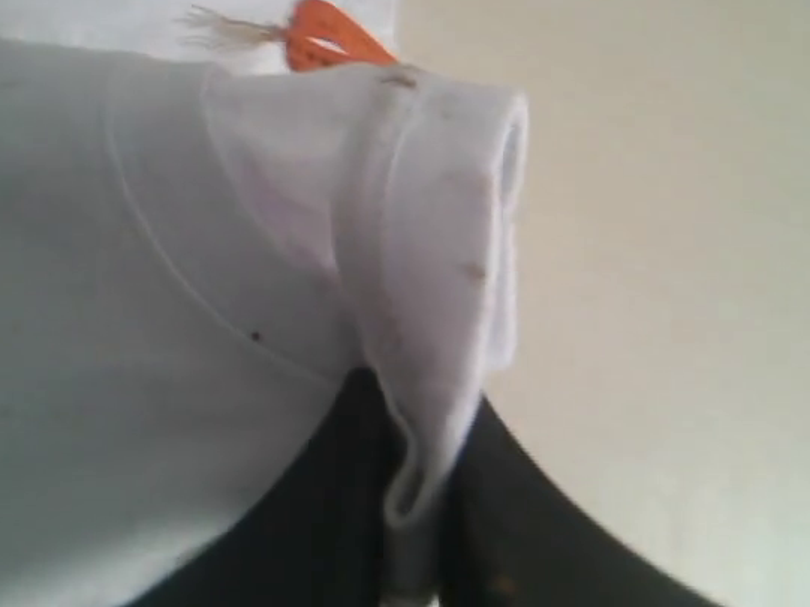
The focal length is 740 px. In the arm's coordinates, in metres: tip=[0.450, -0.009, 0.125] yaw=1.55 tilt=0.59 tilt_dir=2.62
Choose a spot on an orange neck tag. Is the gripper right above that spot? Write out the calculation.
Orange neck tag: pixel (330, 33)
Spot straight below the gripper: (272, 374)
Gap right in the image ≈ 0.016 m
Gap up in the image ≈ 0.128 m
Image right, in the arm's axes = (cos(yaw), sin(yaw)) = (cos(1.55), sin(1.55)) = (0.021, 1.000)
Image up, in the arm's axes = (-sin(yaw), cos(yaw)) = (-1.000, 0.021)
Move = gap right × image right + gap up × image up = 0.016 × (0.021, 1.000) + 0.128 × (-1.000, 0.021) = (-0.128, 0.019) m
Goal = tip + move = (0.450, -0.009) + (-0.128, 0.019) = (0.322, 0.010) m
Length of the move = √((-0.128)² + 0.019²) = 0.129 m
Lined up (within 0.02 m)? 0.129 ≥ 0.02, so no
